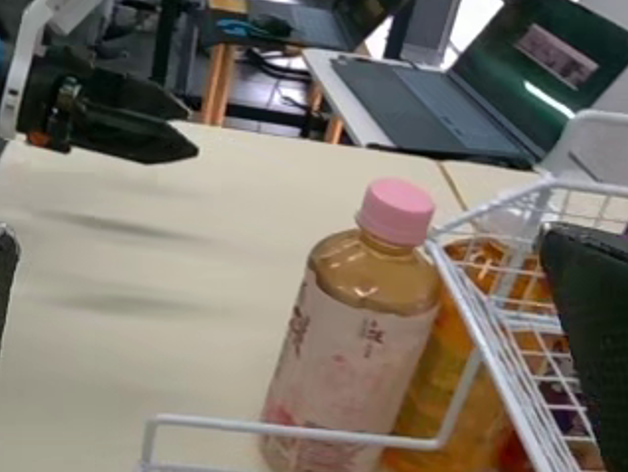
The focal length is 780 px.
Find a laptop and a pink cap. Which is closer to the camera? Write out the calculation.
Laptop: at (544, 62), depth ≈ 123.7 cm
Pink cap: at (399, 210), depth ≈ 33.2 cm
Compare the depths: 33.2 < 123.7
Answer: pink cap
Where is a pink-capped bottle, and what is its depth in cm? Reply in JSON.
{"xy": [364, 311], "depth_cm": 33.4}
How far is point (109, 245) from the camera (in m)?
0.528
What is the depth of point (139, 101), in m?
0.509
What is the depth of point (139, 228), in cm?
55.5
